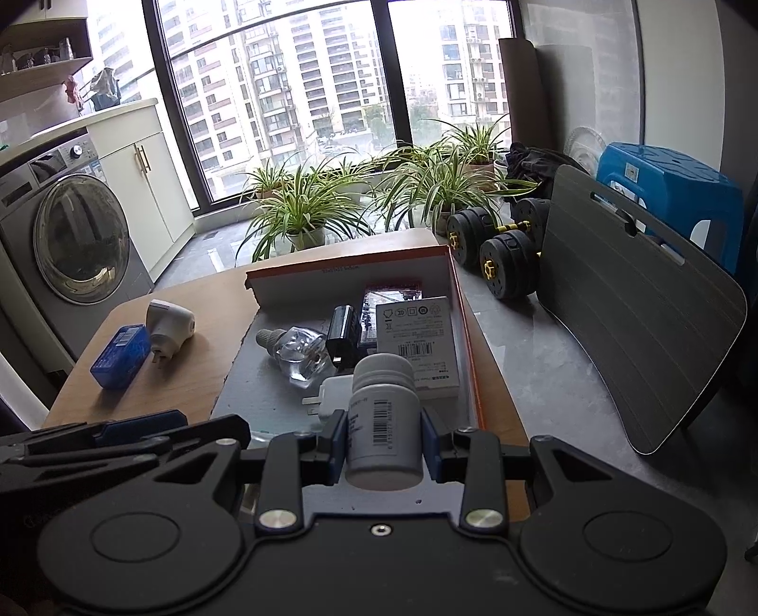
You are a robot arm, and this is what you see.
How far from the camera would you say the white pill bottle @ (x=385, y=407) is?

12 cm

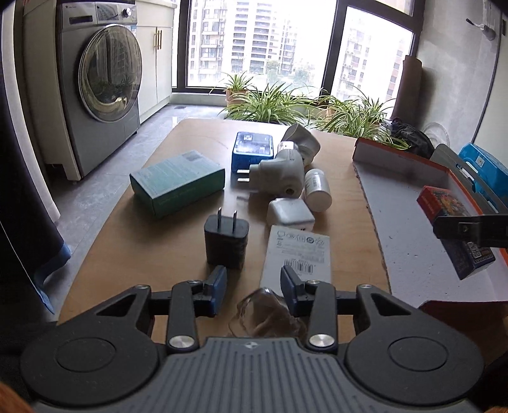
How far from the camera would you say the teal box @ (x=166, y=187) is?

24 cm

